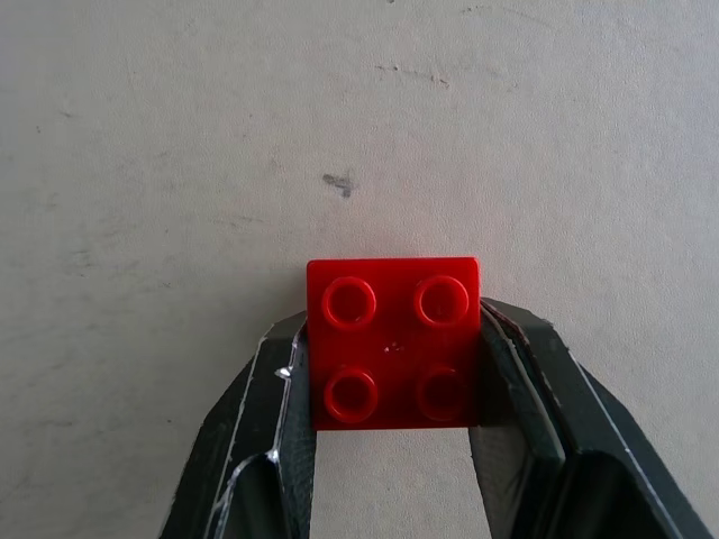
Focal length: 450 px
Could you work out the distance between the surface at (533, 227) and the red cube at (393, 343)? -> approx. 5.0 cm
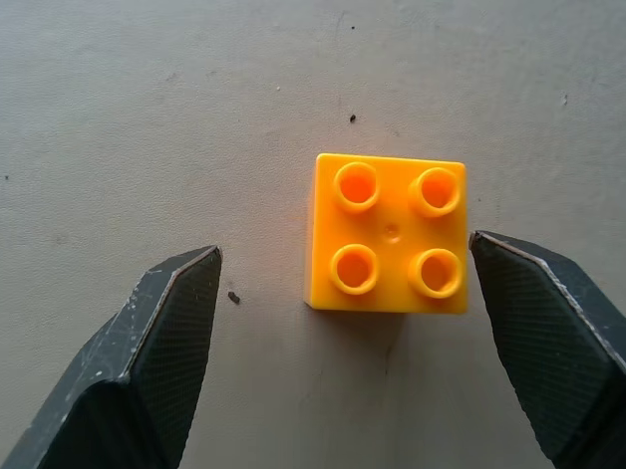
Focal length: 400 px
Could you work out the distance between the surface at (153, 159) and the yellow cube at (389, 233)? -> approx. 7.6 cm
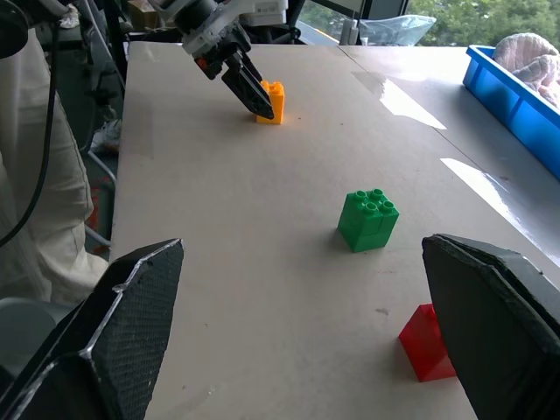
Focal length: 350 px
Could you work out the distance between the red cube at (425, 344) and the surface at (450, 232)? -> approx. 13.8 cm
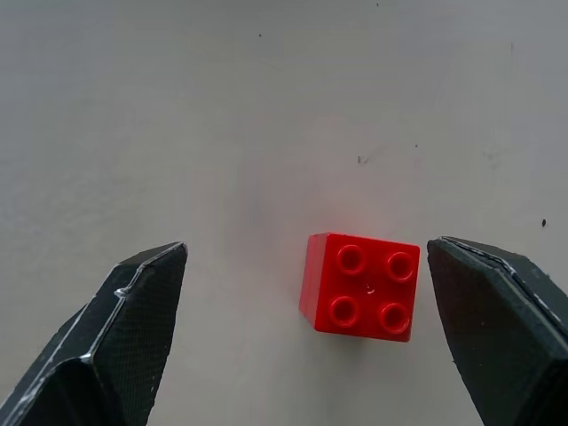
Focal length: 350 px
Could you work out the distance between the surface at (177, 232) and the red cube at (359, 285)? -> approx. 6.9 cm
